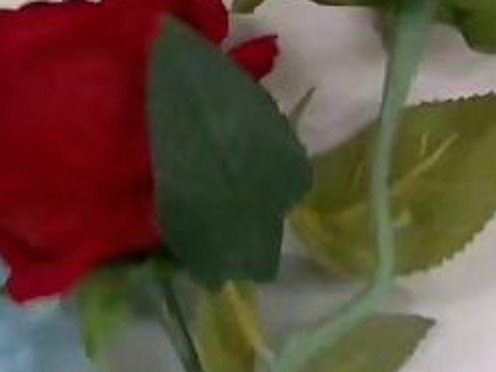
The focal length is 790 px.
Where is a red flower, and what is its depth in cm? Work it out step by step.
Location: (51, 131)
Edge pixels: (51, 3), (118, 257)
Size in the image = √((118 - 51)² + (257 - 3)²) = 263 px
Physical size ≈ 5.8 cm
Distance from the camera = focal length × physical size / size in the image = 790 × 5.8 / 263 = 17.4 cm
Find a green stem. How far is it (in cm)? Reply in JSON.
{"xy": [171, 313], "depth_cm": 21.2}
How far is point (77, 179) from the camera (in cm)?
16.5
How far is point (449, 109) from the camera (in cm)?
19.6
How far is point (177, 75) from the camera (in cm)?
14.5
